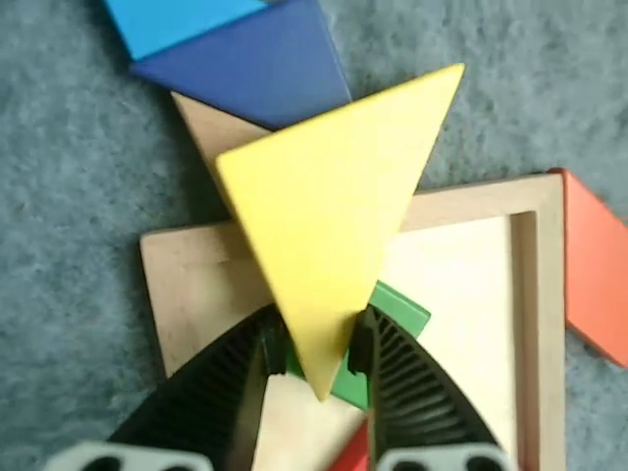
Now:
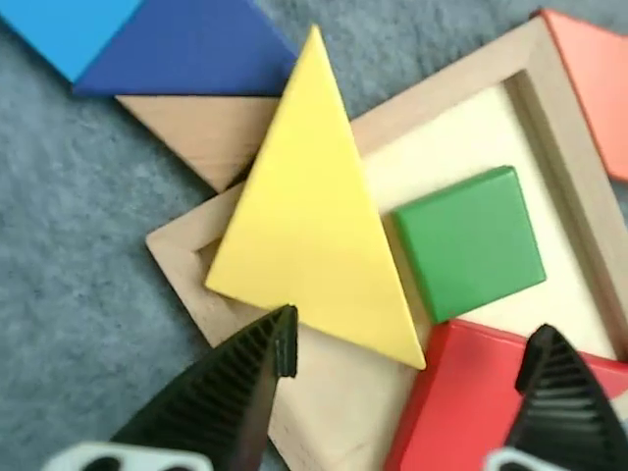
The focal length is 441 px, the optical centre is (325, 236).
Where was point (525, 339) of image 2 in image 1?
hidden
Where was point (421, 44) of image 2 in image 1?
[458, 156]
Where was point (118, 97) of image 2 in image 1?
[174, 94]
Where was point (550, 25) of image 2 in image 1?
[566, 184]
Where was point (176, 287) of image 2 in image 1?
[153, 298]
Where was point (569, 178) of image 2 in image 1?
[536, 314]
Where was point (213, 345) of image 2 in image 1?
[167, 369]
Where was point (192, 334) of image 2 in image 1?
[145, 346]
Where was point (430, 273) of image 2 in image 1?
hidden
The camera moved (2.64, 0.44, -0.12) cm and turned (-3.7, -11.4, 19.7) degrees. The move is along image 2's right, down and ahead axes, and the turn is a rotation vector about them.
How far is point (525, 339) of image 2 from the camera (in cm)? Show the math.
Same point in image 1: hidden, so can't triangulate
Estimated depth ≈ 13.4 cm
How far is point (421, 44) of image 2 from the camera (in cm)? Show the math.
Same point in image 1: (458, 156)
Lens distortion: small
With the camera's turn undone = (458, 156) rotated by (3.7, 11.4, -19.7) degrees = (518, 59)
Parallax in x = 518 − 421 = 97 px
Pixels from centre = 518 − 325 = 193 px
Depth = (focal length × move right − pixels from centre × move ahead) ÷ parallax = (441 × 2.64 − 193 × (-0.12)) ÷ 97 = (1164.24 − (-23.16)) ÷ 97 = 1187.4 ÷ 97 = 12.2 cm
